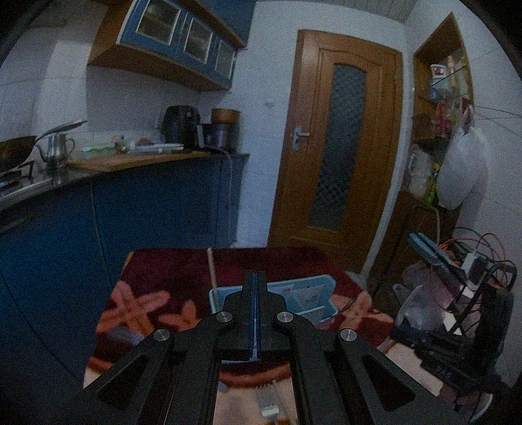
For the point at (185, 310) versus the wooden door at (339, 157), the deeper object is the wooden door at (339, 157).
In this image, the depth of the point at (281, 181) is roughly 4.8 feet.
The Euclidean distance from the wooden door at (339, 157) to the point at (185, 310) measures 4.5 feet.
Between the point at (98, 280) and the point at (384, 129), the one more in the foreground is the point at (98, 280).
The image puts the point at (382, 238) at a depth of 4.4 feet.
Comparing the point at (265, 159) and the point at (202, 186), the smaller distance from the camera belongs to the point at (202, 186).
